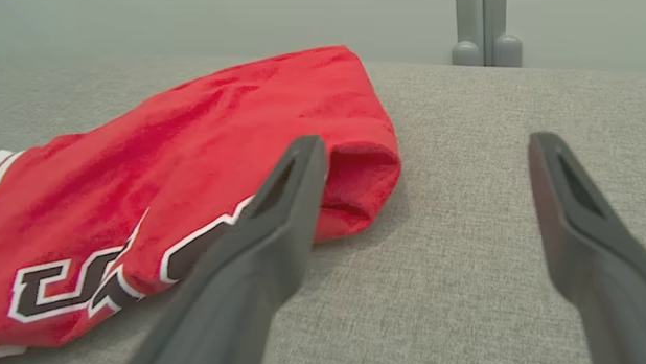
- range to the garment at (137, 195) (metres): 0.251
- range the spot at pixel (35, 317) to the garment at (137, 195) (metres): 0.061
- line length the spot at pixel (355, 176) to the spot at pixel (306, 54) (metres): 0.110
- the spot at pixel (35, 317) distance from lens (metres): 0.216
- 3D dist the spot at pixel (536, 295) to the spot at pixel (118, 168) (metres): 0.198
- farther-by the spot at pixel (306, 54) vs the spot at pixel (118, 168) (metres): 0.050
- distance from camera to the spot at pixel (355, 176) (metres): 0.235
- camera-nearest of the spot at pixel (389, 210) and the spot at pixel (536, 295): spot at pixel (536, 295)
